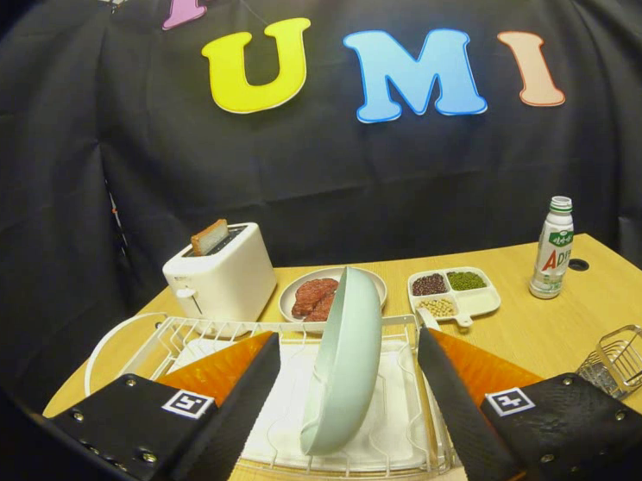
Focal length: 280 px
The camera depth at pixel 285,371 is 342 mm.
The camera depth at the bench at 553,325 is 302 mm.
The camera depth at pixel 575,284 is 368 mm.
